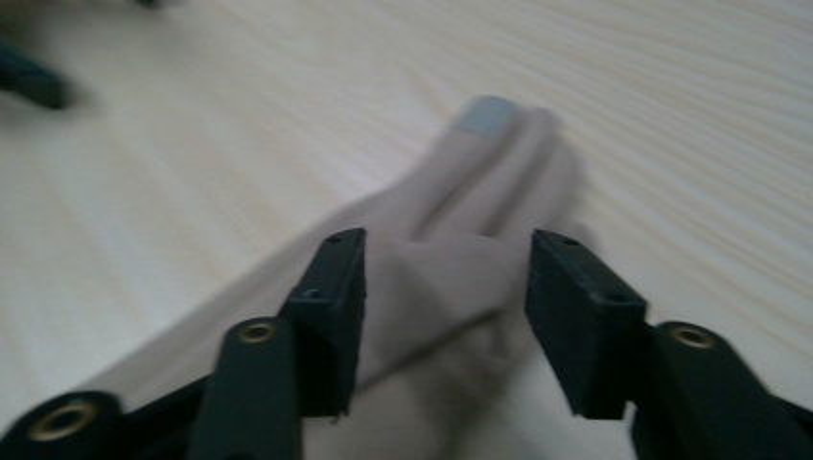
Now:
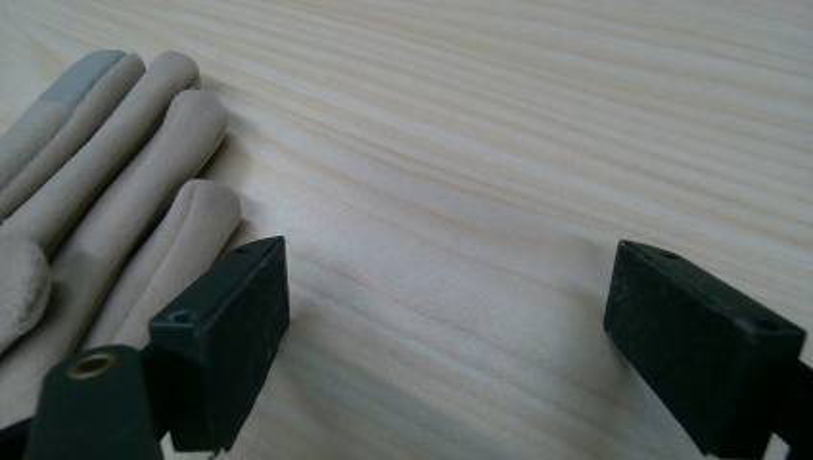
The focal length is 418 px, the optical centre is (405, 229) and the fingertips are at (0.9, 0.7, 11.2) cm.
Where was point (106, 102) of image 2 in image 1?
[499, 141]
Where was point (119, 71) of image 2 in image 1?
[510, 118]
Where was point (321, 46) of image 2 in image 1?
[644, 122]
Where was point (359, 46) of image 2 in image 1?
[679, 129]
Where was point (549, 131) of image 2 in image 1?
out of view
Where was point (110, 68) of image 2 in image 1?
[504, 113]
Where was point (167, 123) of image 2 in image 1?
[547, 168]
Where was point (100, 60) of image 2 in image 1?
[496, 105]
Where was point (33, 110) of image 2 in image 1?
[453, 137]
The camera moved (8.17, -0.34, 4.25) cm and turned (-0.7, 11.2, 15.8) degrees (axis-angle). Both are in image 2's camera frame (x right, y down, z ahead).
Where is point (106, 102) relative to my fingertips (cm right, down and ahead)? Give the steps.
In image 1: (499, 141)
Lens distortion: small
Without the rotation = (499, 141) rotated by (0.7, -11.2, -15.8) degrees = (389, 127)
Shift in x = 389 - 106 = 283 px
Pixels from centre = 389 - 405 = -16 px
Depth = (focal length * move right - pixels from centre * move ahead) / shift = (418 * 8.17 - (-16) * 4.25) / 283 = (3415.06 - (-68)) / 283 = 3483.06 / 283 = 12.3 cm
Right of the camera = (x - centre x) * depth / focal length = (106 - 405) * 12.3 / 418 = -8.8 cm
Down from the camera = (y - centre y) * depth / focal length = (102 - 229) * 12.3 / 418 = -3.7 cm
Offset = (right, down, depth) - fingertips = (-8.8, -3.7, 12.3) - (0.9, 0.7, 11.2) = (-9.7, -4.4, 1.1) cm
Between the fingers? no
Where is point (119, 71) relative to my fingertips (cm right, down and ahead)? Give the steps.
In image 1: (510, 118)
Lens distortion: small
Without the rotation = (510, 118) rotated by (0.7, -11.2, -15.8) degrees = (394, 102)
Shift in x = 394 - 119 = 275 px
Pixels from centre = 394 - 405 = -11 px
Depth = (focal length * move right - pixels from centre * move ahead) / shift = (418 * 8.17 - (-11) * 4.25) / 275 = (3415.06 - (-46.75)) / 275 = 3461.81 / 275 = 12.6 cm
Right of the camera = (x - centre x) * depth / focal length = (119 - 405) * 12.6 / 418 = -8.6 cm
Down from the camera = (y - centre y) * depth / focal length = (71 - 229) * 12.6 / 418 = -4.8 cm
Offset = (right, down, depth) - fingertips = (-8.6, -4.8, 12.6) - (0.9, 0.7, 11.2) = (-9.5, -5.5, 1.4) cm
Between the fingers? no
